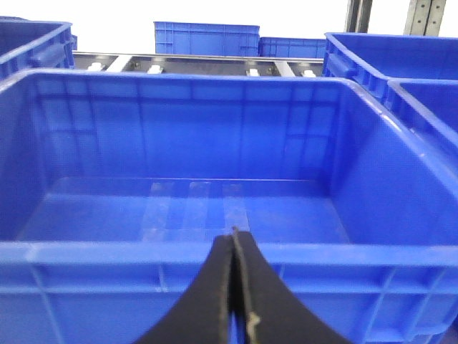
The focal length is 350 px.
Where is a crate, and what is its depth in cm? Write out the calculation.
Pixel: (184, 39)
Edge pixels: (155, 37), (258, 41)
Span in pixels = √((258 - 155)² + (41 - 37)²) = 103 px
Actual span ≈ 41.4 cm
Depth = focal length · actual span / span in pixels = 350 · 41.4 / 103 = 140.7 cm
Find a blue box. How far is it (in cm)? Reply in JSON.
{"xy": [31, 44], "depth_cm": 56.3}
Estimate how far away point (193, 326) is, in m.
0.067
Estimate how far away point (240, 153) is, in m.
0.513
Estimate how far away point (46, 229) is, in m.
0.434
